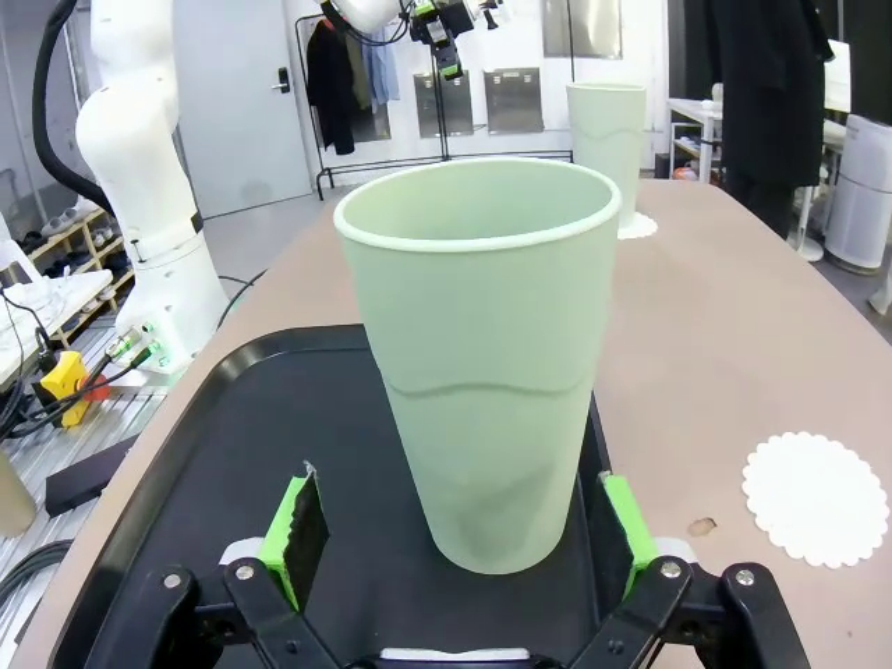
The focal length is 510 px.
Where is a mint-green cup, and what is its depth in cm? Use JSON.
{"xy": [481, 258], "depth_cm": 11.4}
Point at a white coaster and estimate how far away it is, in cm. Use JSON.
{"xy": [816, 495], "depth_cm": 21.4}
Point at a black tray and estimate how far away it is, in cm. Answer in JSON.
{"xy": [298, 396], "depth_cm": 33.0}
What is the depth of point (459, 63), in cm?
62.6
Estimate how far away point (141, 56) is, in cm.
45.4
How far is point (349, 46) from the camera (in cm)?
322.3
